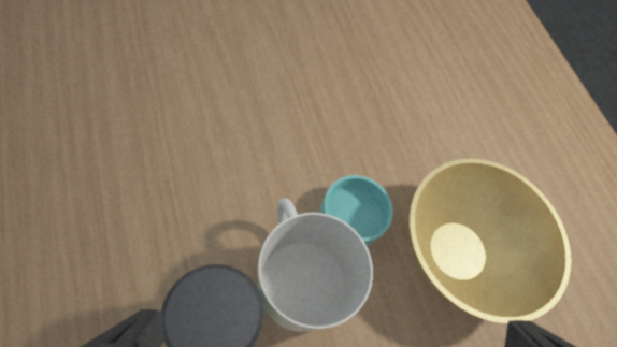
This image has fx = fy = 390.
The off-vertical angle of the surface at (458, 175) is 28°.
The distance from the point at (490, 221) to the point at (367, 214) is 14.4 centimeters.
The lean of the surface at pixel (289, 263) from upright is 90°.
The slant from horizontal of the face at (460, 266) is 0°.
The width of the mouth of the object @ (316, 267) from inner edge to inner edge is 9.4 centimeters.
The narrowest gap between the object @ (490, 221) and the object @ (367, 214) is 2.0 centimeters.
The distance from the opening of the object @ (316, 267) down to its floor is 8.3 centimeters.
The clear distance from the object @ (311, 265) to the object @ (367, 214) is 1.2 centimeters.
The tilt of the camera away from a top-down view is 28°.
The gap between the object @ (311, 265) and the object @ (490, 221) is 5.2 centimeters.
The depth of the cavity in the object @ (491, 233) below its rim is 6.5 centimeters.
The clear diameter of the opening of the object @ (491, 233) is 15.9 centimeters.
